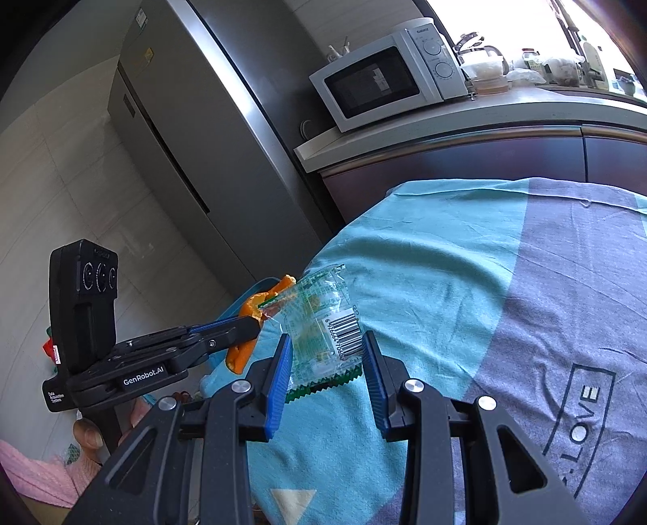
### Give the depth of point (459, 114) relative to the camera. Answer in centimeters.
38 centimeters

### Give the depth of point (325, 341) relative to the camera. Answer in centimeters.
12 centimeters

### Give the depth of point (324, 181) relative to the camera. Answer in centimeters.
70 centimeters

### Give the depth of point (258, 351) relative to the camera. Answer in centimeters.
26 centimeters

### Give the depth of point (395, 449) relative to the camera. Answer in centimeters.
12 centimeters

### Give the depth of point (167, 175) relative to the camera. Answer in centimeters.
91 centimeters

